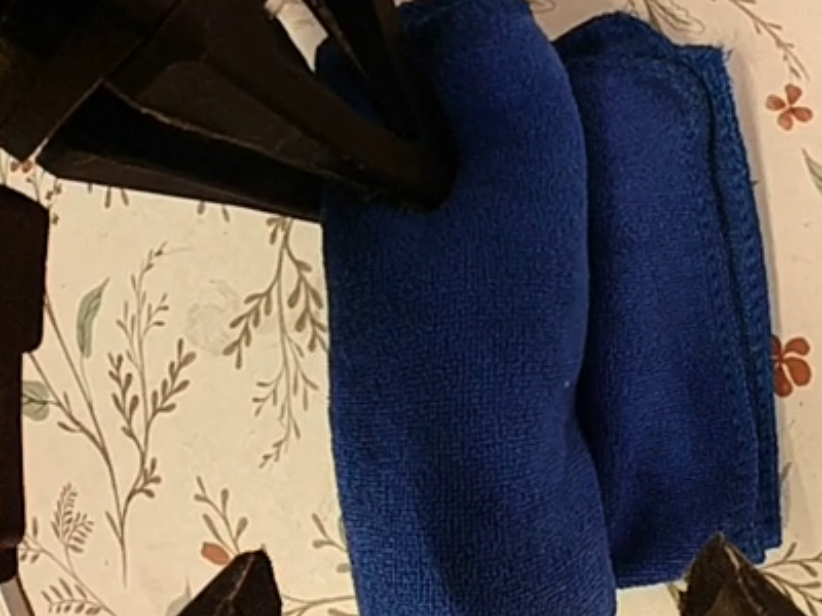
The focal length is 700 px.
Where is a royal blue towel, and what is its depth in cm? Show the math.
Location: (459, 302)
Endpoints: (332, 343), (584, 327)
Apparent size = √((584 - 332)² + (343 - 327)²) = 253 px
Physical size ≈ 5.3 cm
Distance from the camera = focal length × physical size / apparent size = 700 × 5.3 / 253 = 14.7 cm
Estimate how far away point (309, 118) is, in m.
0.113
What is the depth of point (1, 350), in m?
0.069
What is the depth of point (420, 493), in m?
0.126
